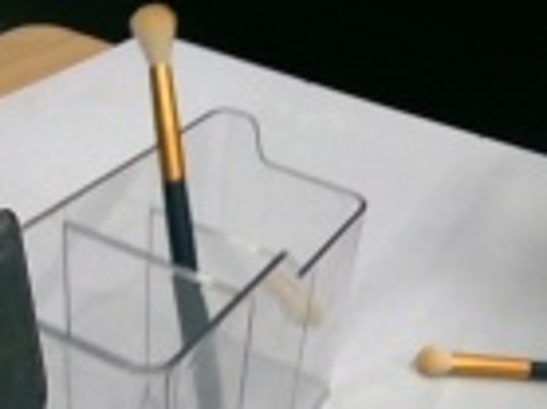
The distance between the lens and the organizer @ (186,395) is 203 millimetres.
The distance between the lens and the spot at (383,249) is 430 millimetres.
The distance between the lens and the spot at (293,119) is 551 millimetres.
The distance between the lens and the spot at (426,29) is 939 millimetres.
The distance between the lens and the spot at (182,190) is 274 millimetres.
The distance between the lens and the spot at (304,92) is 588 millimetres.
